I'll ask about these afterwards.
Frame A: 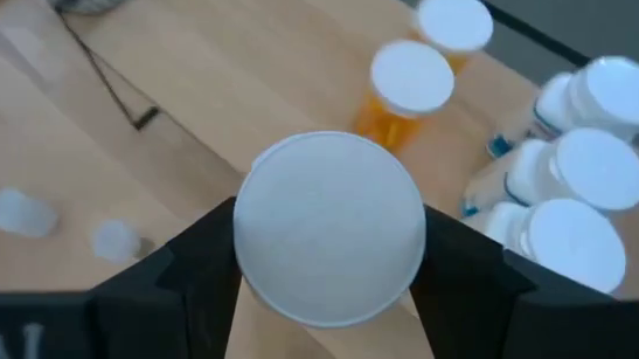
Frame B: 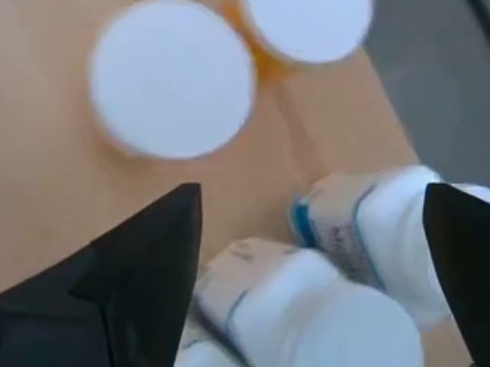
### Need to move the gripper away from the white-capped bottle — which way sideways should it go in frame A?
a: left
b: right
a

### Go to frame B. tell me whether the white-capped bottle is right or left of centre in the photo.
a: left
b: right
b

